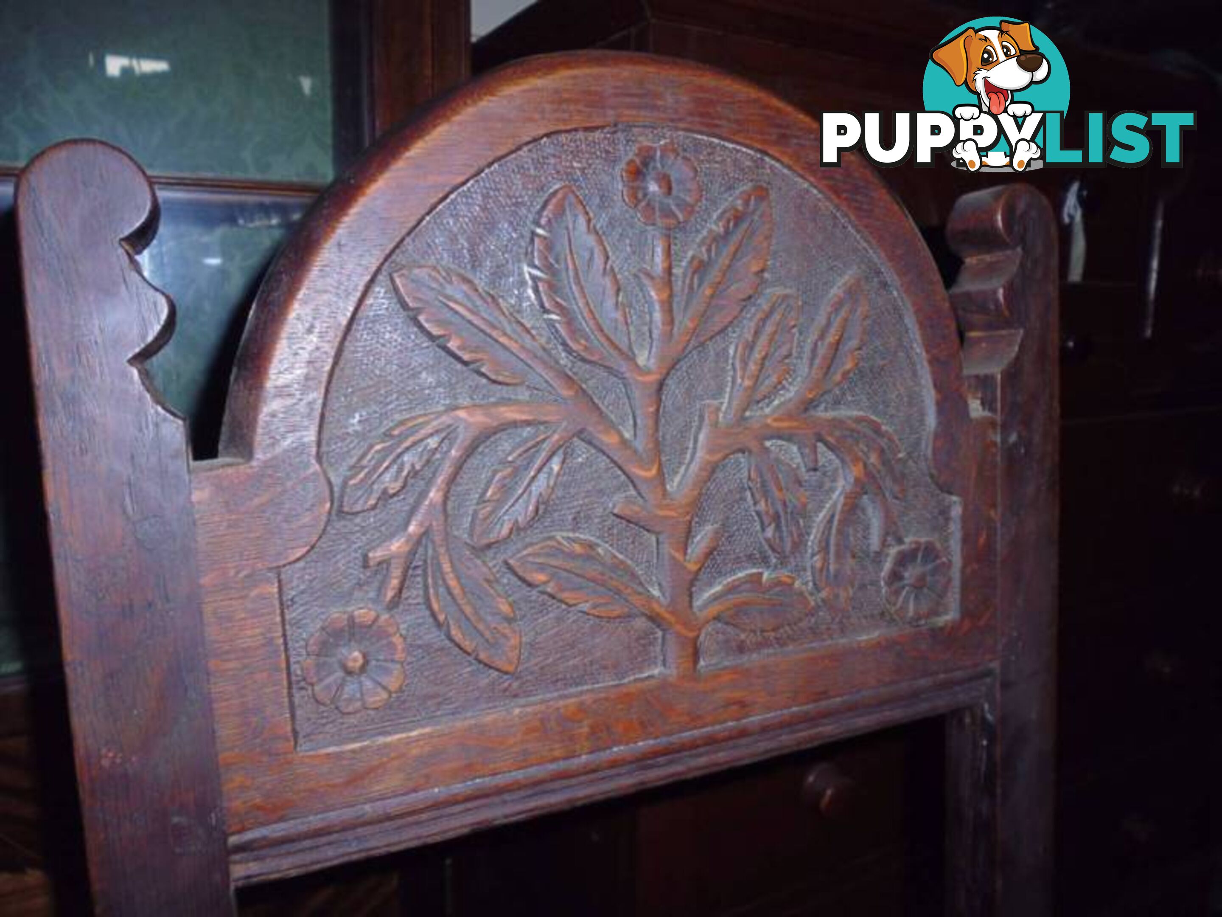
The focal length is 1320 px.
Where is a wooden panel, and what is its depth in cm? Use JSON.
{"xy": [605, 434], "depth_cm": 62.0}
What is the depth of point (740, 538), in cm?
66.9
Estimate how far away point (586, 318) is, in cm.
60.6
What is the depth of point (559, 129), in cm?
58.6
